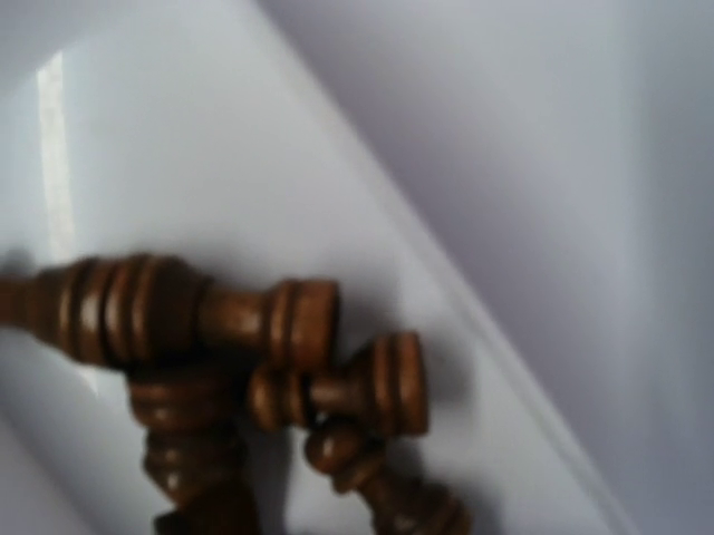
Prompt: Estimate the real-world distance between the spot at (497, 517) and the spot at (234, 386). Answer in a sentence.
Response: I get 5 cm.

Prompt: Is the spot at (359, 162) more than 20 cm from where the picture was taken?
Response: no

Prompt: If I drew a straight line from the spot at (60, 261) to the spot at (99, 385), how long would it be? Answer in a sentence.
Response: They're about 2 cm apart.

